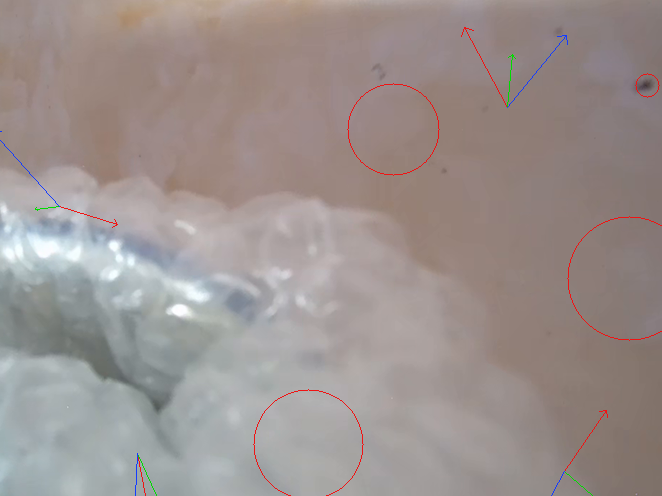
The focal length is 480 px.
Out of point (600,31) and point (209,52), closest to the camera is point (600,31).
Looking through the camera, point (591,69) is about 97 mm away.
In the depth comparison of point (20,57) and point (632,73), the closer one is point (632,73).
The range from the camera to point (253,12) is 126 mm.
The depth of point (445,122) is 105 mm.
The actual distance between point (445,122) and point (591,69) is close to 22 mm.
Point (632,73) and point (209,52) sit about 90 mm from each other.
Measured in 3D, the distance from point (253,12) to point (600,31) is 72 mm.
